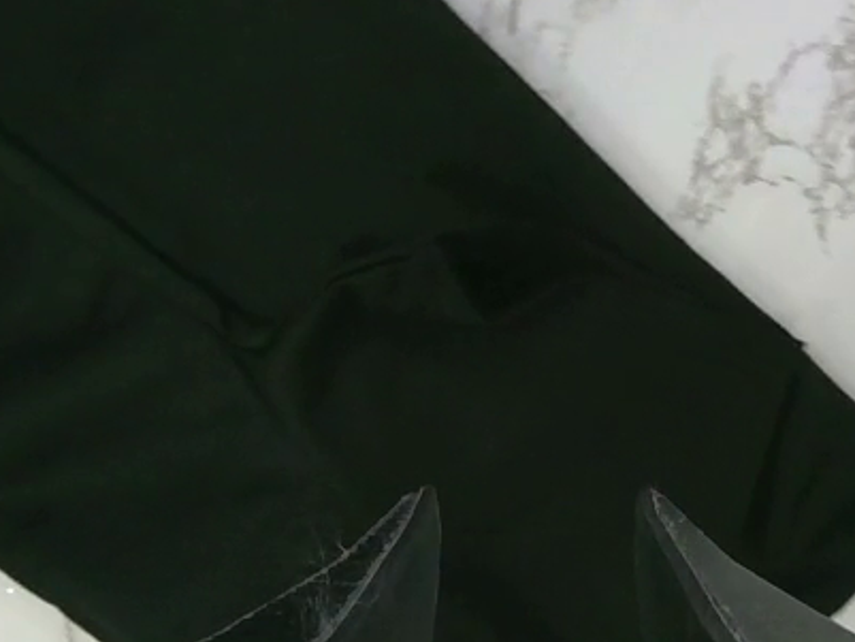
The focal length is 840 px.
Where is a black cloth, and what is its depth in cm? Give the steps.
Location: (239, 254)
Edge pixels: (44, 596), (530, 90)
Apparent size = √((530 - 44)² + (596 - 90)²) = 702 px
Actual size ≈ 21.3 cm
Distance = focal length × actual size / apparent size = 840 × 21.3 / 702 = 25.5 cm
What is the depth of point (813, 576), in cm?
29.0
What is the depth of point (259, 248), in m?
0.25
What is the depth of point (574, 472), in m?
0.27
